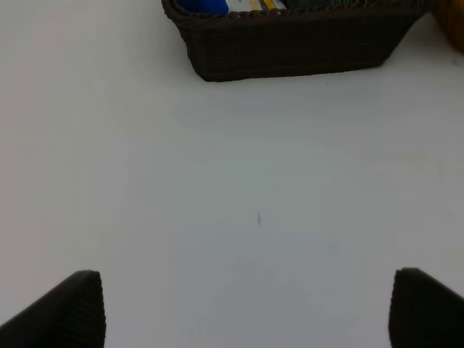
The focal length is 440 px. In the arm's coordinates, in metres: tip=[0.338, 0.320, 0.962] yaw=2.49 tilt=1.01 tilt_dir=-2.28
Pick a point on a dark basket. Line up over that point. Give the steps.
Dark basket: pixel (290, 47)
Where the gripper would land: below the picture
Offset right in the picture ≈ 0.076 m
Offset up in the picture ≈ 0.344 m
Picture right, in the arm's axes = (cos(yaw), sin(yaw)) = (cos(2.49), sin(2.49)) = (-0.795, 0.606)
Picture up, in the arm's axes = (-sin(yaw), cos(yaw)) = (-0.606, -0.795)
Move = offset right × picture right + offset up × picture up = 0.076 × (-0.795, 0.606) + 0.344 × (-0.606, -0.795) = (-0.269, -0.227) m
New position = tip + move = (0.338, 0.320) + (-0.269, -0.227) = (0.069, 0.093) m
Distance to move = √((-0.269)² + (-0.227)²) = 0.352 m
Lined up before the move (within 0.02 m)? 0.352 ≥ 0.02, so no
